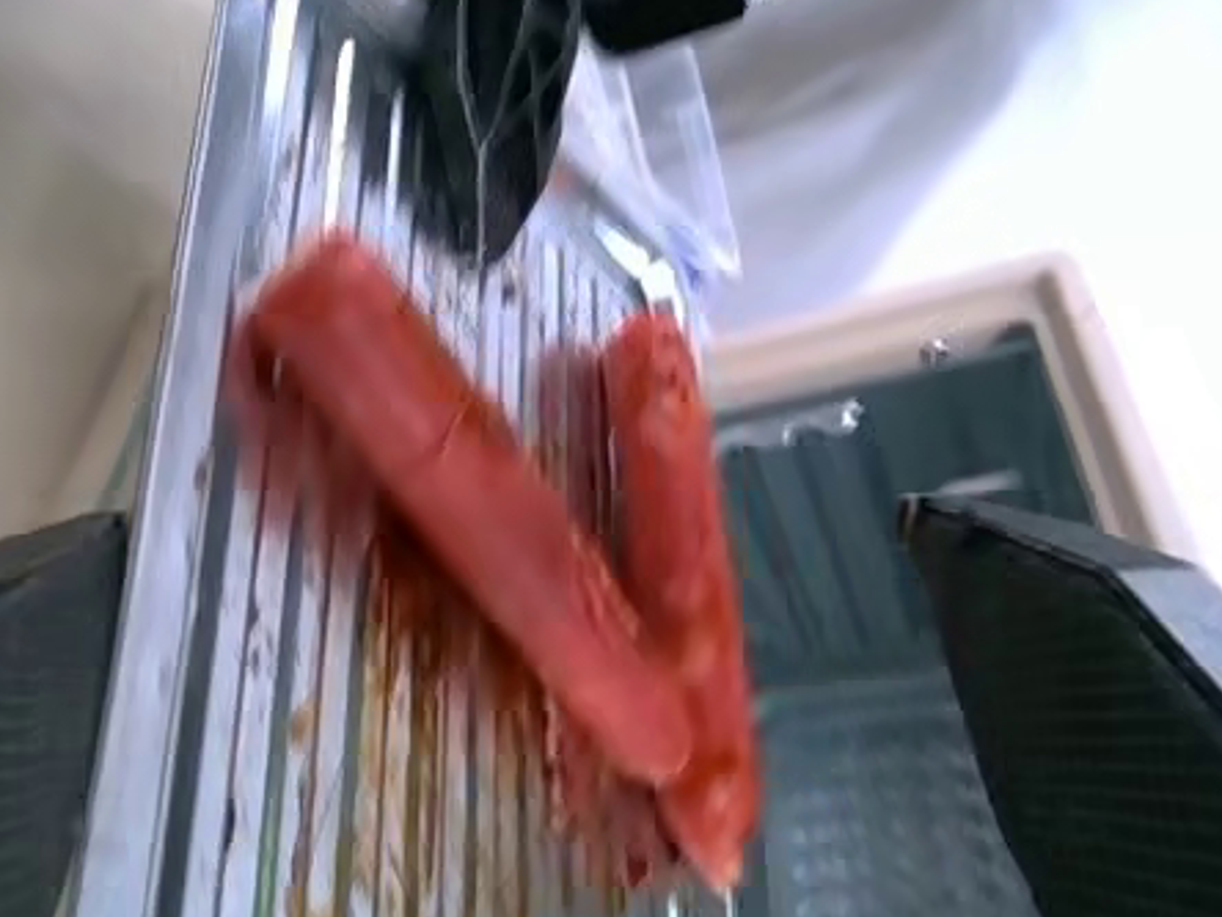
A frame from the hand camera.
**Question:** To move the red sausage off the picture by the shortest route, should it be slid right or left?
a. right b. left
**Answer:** b. left

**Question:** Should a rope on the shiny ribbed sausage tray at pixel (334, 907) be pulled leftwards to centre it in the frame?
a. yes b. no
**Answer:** b. no

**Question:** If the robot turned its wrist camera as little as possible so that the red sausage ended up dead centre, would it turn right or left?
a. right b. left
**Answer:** b. left

